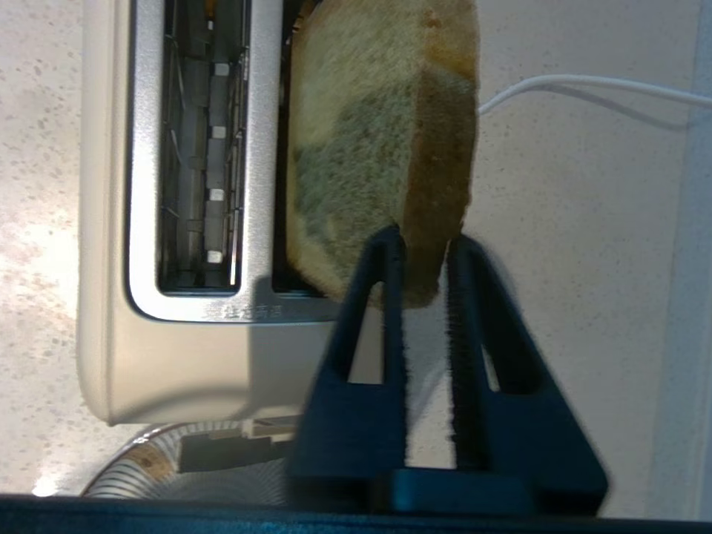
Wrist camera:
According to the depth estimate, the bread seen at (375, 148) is 12.1 centimeters from the camera.
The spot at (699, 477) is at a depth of 47.1 centimeters.
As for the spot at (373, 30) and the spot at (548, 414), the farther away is the spot at (373, 30).
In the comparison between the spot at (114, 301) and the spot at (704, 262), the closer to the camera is the spot at (114, 301).
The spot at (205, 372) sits 18.9 centimeters from the camera.
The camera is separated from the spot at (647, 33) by 46.6 centimeters.
